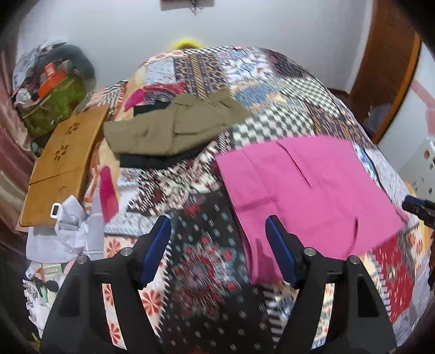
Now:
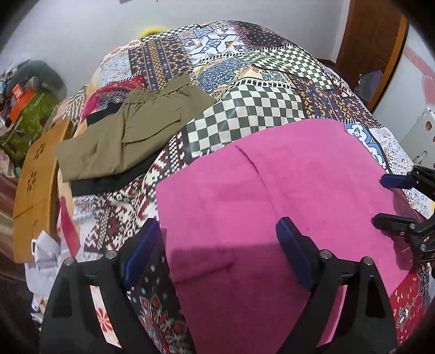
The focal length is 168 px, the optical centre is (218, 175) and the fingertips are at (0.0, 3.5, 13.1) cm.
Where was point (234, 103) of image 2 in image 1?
[268, 118]
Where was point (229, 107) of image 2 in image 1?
[264, 120]
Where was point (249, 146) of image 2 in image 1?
[286, 144]
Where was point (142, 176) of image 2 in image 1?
[190, 159]
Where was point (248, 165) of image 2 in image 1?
[287, 156]
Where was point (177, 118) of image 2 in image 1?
[222, 122]
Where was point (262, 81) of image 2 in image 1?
[286, 105]
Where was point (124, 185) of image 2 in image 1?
[172, 164]
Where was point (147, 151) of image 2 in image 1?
[195, 142]
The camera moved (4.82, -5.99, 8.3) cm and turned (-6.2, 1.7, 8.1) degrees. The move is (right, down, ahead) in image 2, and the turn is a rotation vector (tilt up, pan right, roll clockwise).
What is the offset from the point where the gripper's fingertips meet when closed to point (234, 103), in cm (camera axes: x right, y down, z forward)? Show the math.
Same point in image 1: (268, 118)
Lens distortion: too large to triangulate
Depth ≈ 21.7 cm
Right of the camera ≈ 2.2 cm
Down from the camera ≈ -9.9 cm
Offset = (right, down, depth) - fingertips = (2.2, -9.9, 21.7) - (0.0, 3.5, 13.1) = (2.2, -13.4, 8.6) cm
Would the fingertips close on that exact spot? no
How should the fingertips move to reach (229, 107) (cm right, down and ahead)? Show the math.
Same point in image 1: (264, 120)
Lens distortion: too large to triangulate
Depth ≈ 21.7 cm
Right of the camera ≈ 1.5 cm
Down from the camera ≈ -9.3 cm
Offset = (right, down, depth) - fingertips = (1.5, -9.3, 21.7) - (0.0, 3.5, 13.1) = (1.5, -12.8, 8.6) cm
Would the fingertips close on that exact spot? no
